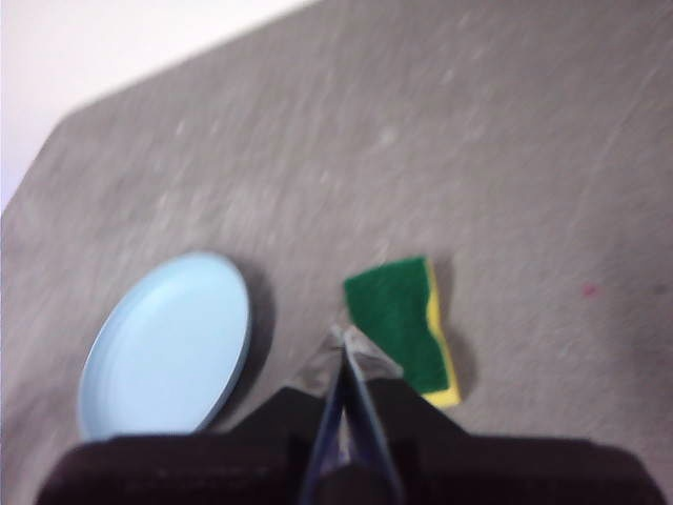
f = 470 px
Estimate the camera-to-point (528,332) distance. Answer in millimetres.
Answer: 312
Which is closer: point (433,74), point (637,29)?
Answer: point (637,29)
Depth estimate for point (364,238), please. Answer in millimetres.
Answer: 421
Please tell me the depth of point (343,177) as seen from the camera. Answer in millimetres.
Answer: 474
